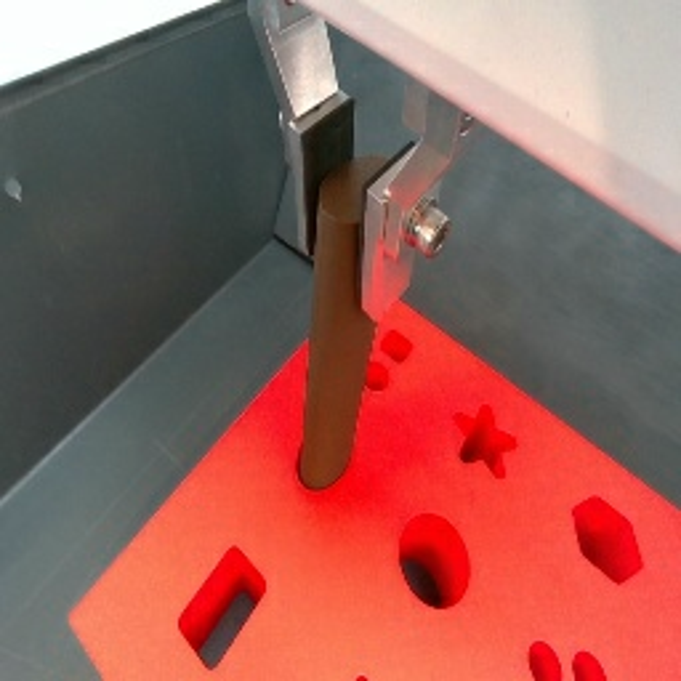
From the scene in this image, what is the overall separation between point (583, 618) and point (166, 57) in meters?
0.332

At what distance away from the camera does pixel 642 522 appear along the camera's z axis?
0.727ft

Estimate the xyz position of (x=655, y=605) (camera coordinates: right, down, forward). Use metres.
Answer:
(0.156, 0.096, 0.200)

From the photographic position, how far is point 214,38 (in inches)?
11.30

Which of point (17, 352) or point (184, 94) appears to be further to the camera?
point (184, 94)

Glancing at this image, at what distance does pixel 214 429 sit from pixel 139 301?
0.085 meters

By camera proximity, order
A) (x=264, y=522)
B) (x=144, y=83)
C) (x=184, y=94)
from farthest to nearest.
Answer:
(x=184, y=94) > (x=144, y=83) > (x=264, y=522)

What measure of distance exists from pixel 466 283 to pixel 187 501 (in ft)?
0.767

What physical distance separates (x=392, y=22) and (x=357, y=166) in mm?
53

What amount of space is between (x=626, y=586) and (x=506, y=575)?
0.061m

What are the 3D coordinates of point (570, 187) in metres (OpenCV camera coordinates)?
(0.171, -0.083, 0.296)

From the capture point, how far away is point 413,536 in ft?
0.727

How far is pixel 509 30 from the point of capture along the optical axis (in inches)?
2.60

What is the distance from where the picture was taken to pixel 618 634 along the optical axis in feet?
0.626

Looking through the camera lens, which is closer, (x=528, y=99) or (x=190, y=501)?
(x=528, y=99)

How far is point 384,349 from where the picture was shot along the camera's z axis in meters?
0.280

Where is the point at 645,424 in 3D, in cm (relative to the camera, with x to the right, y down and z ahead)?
(21.2, 4.3, 27.9)

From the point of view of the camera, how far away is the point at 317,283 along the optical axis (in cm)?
13.9

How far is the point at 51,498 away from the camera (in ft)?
0.810

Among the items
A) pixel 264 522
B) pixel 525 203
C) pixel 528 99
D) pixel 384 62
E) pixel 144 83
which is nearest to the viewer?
pixel 528 99

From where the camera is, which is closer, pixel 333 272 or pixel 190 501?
pixel 333 272

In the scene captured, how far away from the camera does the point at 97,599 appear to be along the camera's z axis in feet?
0.583

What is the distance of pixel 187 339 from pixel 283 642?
0.195 m
